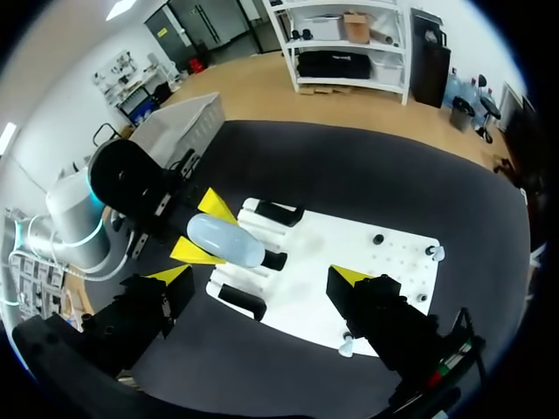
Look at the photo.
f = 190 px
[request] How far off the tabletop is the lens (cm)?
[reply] approx. 23.3 cm
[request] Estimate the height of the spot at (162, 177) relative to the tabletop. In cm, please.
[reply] approx. 13.1 cm
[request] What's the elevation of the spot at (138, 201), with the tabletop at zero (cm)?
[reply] approx. 14.0 cm
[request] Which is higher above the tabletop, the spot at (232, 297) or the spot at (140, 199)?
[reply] the spot at (140, 199)
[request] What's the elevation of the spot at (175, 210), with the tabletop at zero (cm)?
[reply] approx. 11.1 cm
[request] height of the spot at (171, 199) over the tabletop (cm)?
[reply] approx. 11.4 cm
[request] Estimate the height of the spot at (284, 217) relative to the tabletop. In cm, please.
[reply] approx. 2.3 cm
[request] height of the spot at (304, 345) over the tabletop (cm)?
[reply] approx. 0.0 cm
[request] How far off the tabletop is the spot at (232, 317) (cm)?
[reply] approx. 0.0 cm
